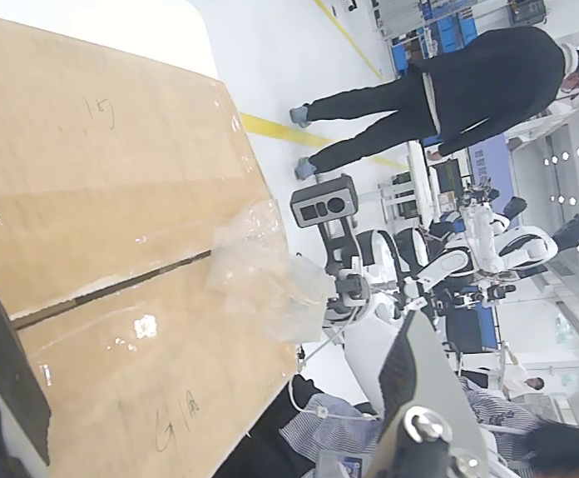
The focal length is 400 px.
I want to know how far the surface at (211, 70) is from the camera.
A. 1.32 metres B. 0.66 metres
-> B.
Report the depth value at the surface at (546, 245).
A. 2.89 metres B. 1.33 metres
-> A.
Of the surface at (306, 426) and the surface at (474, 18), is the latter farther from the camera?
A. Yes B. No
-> A.
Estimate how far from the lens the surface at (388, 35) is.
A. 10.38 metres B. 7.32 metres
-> B.
